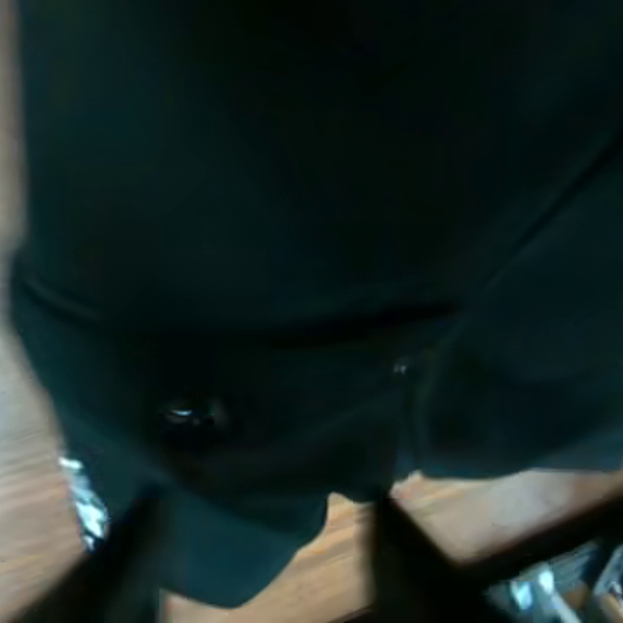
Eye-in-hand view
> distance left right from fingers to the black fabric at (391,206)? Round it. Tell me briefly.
From here, 3 cm right.
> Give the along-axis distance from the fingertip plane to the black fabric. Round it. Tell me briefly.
Around 8 cm to go.
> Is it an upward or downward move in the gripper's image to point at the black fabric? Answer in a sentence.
It's up.
